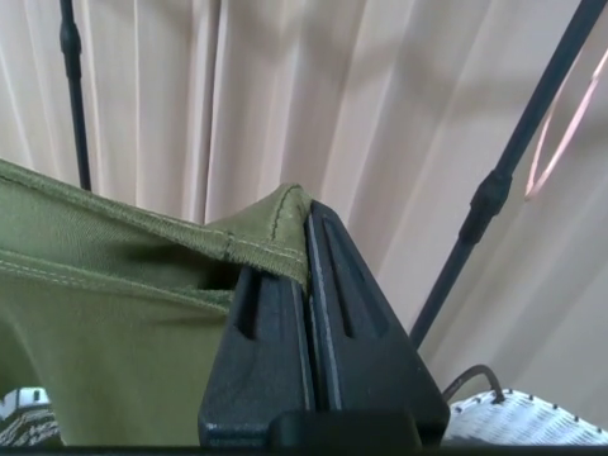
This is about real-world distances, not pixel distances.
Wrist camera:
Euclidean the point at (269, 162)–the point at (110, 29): 45.5 cm
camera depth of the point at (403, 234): 84.7 cm
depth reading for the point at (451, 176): 75.2 cm
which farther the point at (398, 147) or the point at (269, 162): the point at (269, 162)
